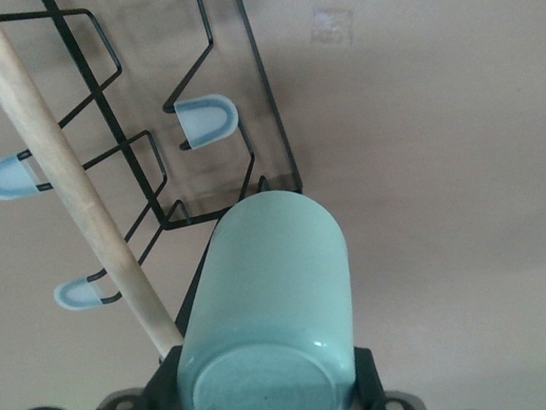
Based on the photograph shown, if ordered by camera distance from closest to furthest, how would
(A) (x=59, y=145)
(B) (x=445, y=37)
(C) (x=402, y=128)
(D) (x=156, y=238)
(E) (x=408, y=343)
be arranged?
(A) (x=59, y=145) < (B) (x=445, y=37) < (C) (x=402, y=128) < (D) (x=156, y=238) < (E) (x=408, y=343)

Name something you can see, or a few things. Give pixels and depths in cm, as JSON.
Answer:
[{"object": "cup", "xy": [273, 324], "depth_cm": 12.0}, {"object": "rod", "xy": [56, 166], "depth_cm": 15.6}]

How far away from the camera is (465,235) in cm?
36.3

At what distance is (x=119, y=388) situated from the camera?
1.602ft

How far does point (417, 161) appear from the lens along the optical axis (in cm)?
33.4

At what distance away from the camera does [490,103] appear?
1.008 ft

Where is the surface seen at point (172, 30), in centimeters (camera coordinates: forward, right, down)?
(30.3, -7.2, -12.6)

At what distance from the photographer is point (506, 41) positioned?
286 mm

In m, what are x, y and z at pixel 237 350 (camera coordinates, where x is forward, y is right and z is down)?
(0.119, -0.010, 0.043)

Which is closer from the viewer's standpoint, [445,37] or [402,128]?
[445,37]

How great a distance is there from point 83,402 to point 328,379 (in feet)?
1.625

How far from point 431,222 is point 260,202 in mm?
229

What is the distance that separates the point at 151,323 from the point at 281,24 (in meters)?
0.220

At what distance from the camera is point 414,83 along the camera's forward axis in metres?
0.306

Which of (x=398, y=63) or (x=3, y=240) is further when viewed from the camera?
(x=3, y=240)

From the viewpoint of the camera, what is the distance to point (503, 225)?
0.355 m

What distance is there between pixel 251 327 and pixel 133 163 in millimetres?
262

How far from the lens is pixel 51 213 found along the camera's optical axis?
0.382m
